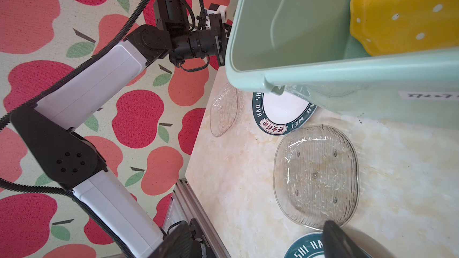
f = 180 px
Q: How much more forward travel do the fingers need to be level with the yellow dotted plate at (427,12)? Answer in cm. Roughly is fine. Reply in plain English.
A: 19 centimeters forward.
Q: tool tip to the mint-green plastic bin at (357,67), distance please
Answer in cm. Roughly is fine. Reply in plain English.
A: approx 9 centimeters
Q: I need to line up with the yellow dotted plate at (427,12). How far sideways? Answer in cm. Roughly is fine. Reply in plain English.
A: Should be 21 centimeters to the right.
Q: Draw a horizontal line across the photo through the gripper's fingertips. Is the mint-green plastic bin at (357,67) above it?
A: Yes.
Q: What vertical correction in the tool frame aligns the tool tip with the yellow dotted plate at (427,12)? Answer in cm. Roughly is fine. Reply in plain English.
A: Jog 11 centimeters up.
